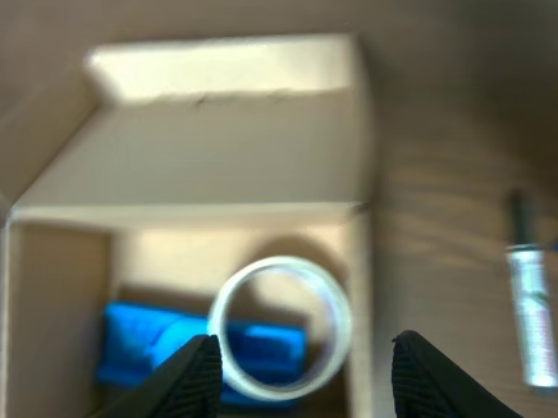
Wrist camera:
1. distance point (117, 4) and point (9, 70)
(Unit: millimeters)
103 millimetres
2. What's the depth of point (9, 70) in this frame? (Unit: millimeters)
349 millimetres
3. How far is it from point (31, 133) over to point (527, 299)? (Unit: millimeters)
343 millimetres
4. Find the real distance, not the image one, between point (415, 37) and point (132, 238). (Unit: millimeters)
267 millimetres
